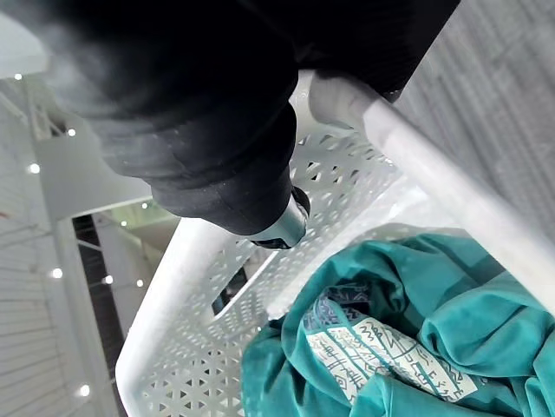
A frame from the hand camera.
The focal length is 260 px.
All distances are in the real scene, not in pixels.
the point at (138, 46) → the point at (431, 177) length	7.2 centimeters.
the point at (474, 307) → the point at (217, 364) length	20.3 centimeters.
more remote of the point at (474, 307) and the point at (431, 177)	The point at (474, 307).
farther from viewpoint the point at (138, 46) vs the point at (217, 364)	The point at (217, 364).
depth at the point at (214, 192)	6.5 centimeters.
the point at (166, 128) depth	5.1 centimeters.
